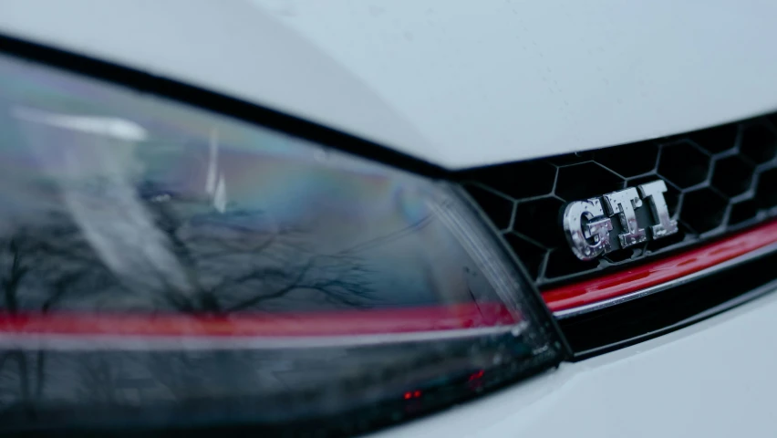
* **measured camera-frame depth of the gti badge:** 71 cm
